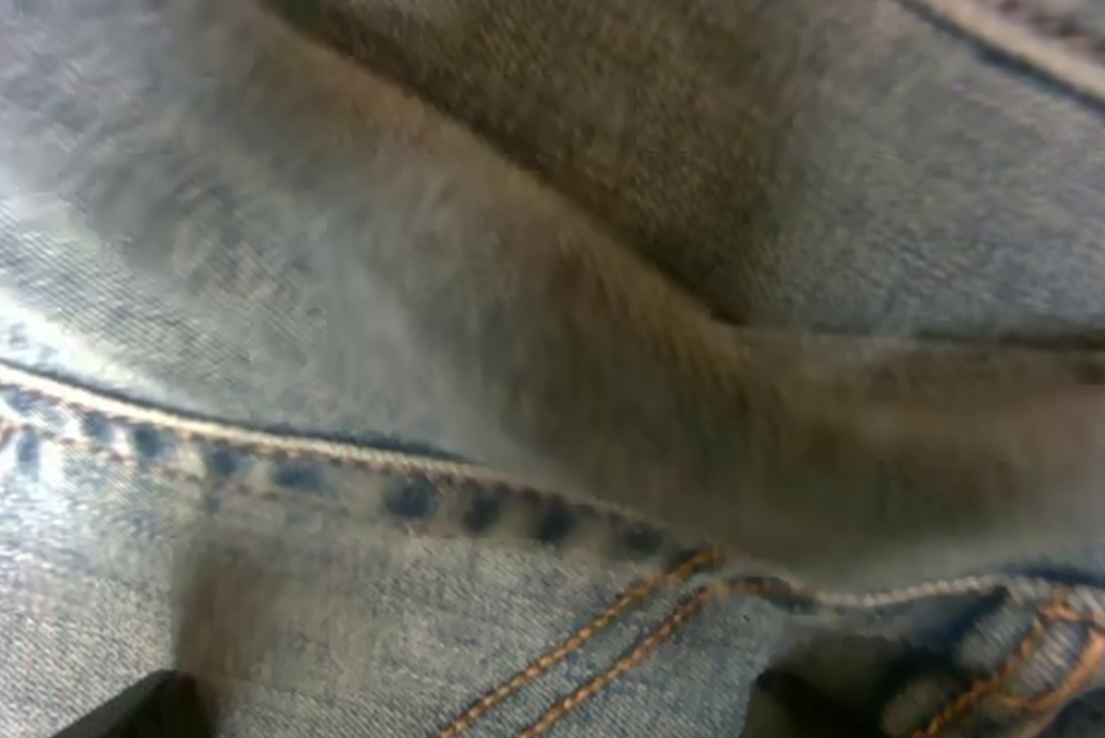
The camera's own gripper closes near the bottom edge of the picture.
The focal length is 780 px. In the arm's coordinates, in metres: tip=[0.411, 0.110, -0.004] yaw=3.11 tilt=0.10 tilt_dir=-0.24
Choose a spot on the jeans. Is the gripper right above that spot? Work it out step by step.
Jeans: at (765, 268)
Where the gripper would land: (471, 716)
Gap right in the picture ≈ 0.029 m
Gap up in the picture ≈ 0.053 m
Picture right, in the arm's axes = (cos(yaw), sin(yaw)) = (cos(3.11), sin(3.11)) = (-1.000, 0.032)
Picture up, in the arm's axes = (-sin(yaw), cos(yaw)) = (-0.032, -1.000)
Move = gap right × picture right + gap up × picture up = 0.029 × (-1.000, 0.032) + 0.053 × (-0.032, -1.000) = (-0.031, -0.052) m
New position = tip + move = (0.411, 0.110) + (-0.031, -0.052) = (0.380, 0.058) m
Distance to move = √((-0.031)² + (-0.052)²) = 0.061 m
Lined up (within 0.02 m)? 0.061 ≥ 0.02, so no
